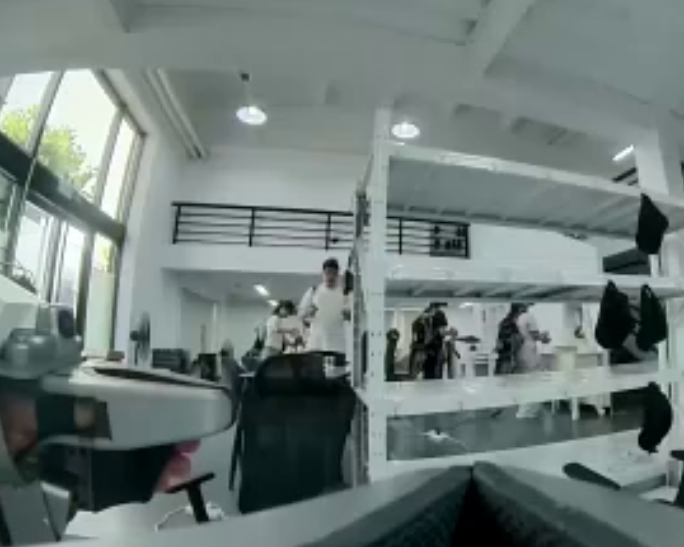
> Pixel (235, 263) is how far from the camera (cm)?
713.4 centimetres.
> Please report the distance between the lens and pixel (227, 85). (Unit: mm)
5832 millimetres.
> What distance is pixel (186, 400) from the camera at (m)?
0.203 metres.
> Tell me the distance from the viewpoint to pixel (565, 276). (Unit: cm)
121.1 centimetres.
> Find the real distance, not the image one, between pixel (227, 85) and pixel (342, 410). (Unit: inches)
228.8 inches.
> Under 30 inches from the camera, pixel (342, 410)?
No.
